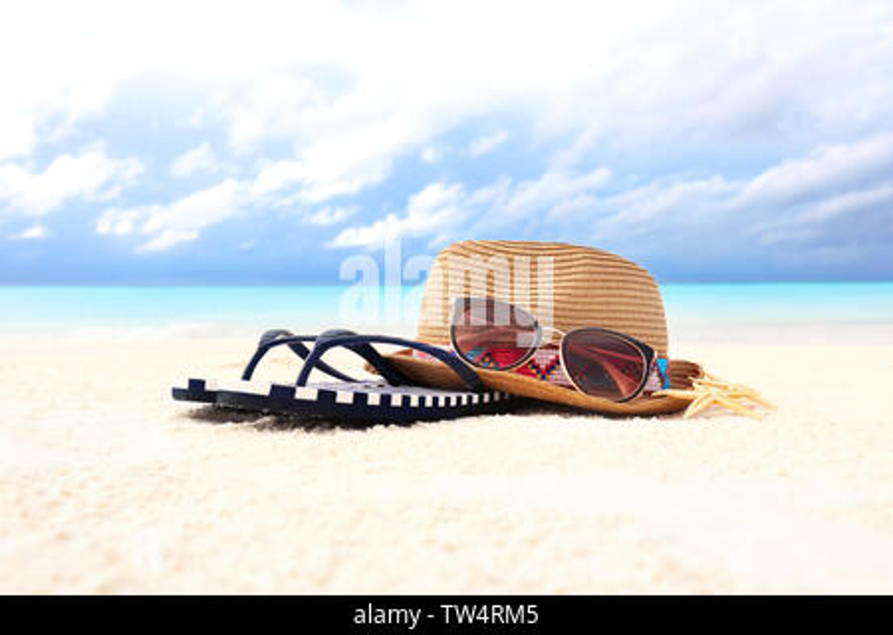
Question: What's the distance to the hat brim from the camera position?
Answer: 52.2 centimeters.

Question: Tell me the distance between the camera and the sunglasses.
Answer: 53.0 centimeters.

Question: Is the flip flop sole at (360, 401) less than 100 centimeters out from the lens? Yes or no?
Answer: Yes.

Question: depth of the rose tinted lens at (604, 364)
Answer: 53.4 centimeters.

Question: Quick sanity check: the spot at pixel (594, 290) more than 29 centimeters out from the camera? Yes or no?
Answer: Yes.

Question: Distance from camera: which is greater, the spot at pixel (389, 415) or the spot at pixel (514, 264)?
Answer: The spot at pixel (514, 264).

